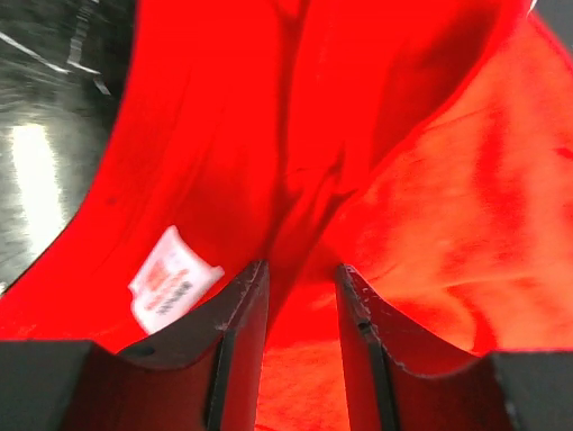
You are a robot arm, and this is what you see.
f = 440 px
> Is it the case that the spot at (x=258, y=242) lies farther from the camera than the spot at (x=169, y=69)?
Yes
> I'm checking: the spot at (x=153, y=328) further than 4 inches from the camera?
Yes
> What's the z-distance of the spot at (x=88, y=201) from the camera in inches?
Roughly 5.3 inches
> Estimate how far from the lens the spot at (x=148, y=307) is. Give it in inches.
Roughly 6.0 inches
> How far away does the spot at (x=485, y=99) sit from the point where this was shot in inches?
Roughly 6.0 inches
> What distance separates the spot at (x=91, y=192) from the camera in inches?
Roughly 5.2 inches
